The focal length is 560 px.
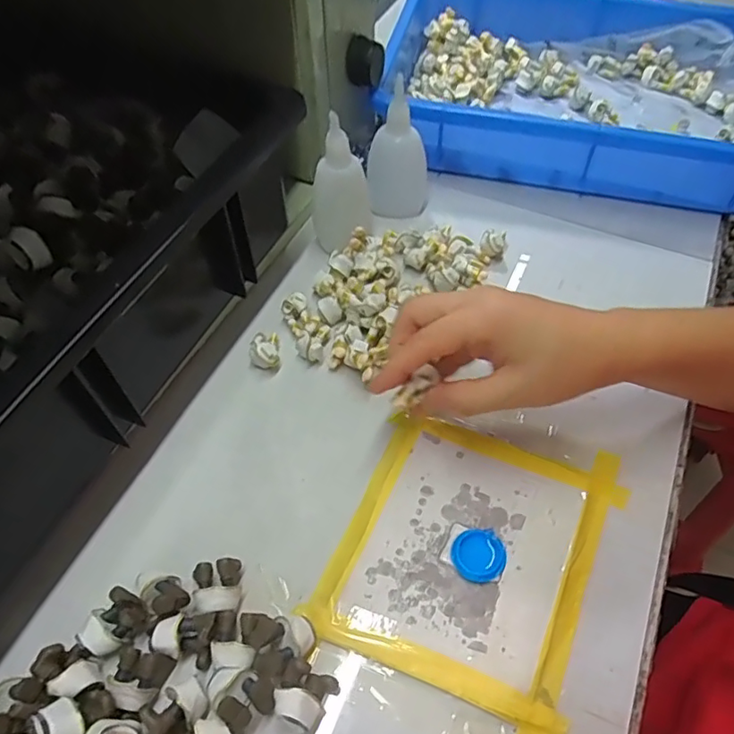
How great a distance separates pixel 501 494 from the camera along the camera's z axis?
31.8cm

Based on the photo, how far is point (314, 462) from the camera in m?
0.34

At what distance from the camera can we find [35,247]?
0.33 meters

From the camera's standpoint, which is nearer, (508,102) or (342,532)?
(342,532)

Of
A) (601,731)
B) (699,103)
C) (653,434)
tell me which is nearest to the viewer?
(601,731)

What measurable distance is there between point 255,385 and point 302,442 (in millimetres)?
55

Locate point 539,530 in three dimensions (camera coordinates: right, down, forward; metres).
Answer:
(0.100, 0.096, 0.302)

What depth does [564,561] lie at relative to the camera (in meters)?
0.29

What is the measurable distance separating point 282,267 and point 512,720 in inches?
13.77

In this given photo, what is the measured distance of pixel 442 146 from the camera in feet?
1.62

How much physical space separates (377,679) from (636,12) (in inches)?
25.20

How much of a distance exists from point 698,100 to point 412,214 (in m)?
0.33

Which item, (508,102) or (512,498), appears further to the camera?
(508,102)

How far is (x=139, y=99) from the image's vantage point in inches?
17.00

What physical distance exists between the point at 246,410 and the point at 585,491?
0.711 feet

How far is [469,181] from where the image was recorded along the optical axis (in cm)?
50.6

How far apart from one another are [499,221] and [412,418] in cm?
21.3

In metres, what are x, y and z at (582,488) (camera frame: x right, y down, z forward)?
(0.131, 0.075, 0.318)

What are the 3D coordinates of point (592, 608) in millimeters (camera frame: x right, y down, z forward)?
(123, 132, 276)

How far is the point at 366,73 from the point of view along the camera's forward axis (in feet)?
1.54

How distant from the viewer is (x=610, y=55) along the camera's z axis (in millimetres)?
599

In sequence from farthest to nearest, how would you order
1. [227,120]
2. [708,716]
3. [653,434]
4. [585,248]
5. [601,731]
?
[585,248] → [227,120] → [653,434] → [708,716] → [601,731]
